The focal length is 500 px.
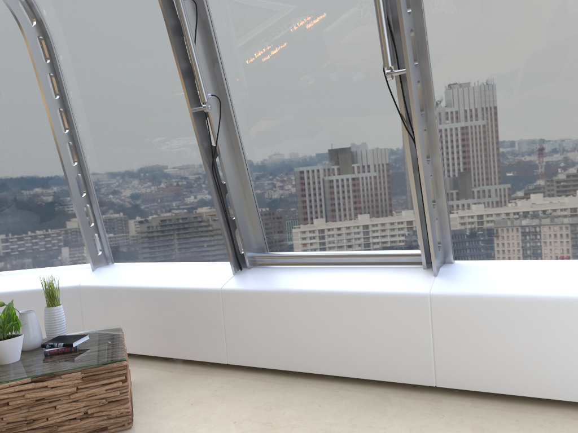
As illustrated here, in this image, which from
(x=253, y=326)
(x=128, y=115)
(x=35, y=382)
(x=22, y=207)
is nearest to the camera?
(x=35, y=382)

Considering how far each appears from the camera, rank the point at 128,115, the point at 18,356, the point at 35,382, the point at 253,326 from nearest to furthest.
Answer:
the point at 35,382, the point at 18,356, the point at 253,326, the point at 128,115

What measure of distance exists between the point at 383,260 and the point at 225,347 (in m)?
1.35

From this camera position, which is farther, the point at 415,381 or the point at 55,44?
the point at 55,44

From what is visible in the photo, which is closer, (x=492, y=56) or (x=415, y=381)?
(x=492, y=56)

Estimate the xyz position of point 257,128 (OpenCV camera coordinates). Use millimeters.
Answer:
(-237, -657, 3720)

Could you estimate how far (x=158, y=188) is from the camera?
14.3 feet

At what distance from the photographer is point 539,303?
2749 millimetres

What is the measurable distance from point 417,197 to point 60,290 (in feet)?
10.6

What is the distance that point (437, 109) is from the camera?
3126mm

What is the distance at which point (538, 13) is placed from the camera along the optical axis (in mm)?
2720

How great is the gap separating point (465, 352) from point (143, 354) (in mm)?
2586

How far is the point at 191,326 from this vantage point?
12.8ft

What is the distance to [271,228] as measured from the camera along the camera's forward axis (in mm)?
4000

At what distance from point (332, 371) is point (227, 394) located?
719 millimetres

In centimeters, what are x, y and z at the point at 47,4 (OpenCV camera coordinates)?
(-194, -170, 402)

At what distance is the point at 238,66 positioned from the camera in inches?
142

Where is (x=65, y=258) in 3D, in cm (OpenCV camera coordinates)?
(-220, 42, 494)

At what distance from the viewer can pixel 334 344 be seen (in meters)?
3.35

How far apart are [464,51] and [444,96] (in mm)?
277

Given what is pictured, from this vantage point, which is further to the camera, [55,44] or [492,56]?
[55,44]

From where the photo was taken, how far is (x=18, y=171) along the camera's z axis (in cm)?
461

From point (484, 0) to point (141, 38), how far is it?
2.47m
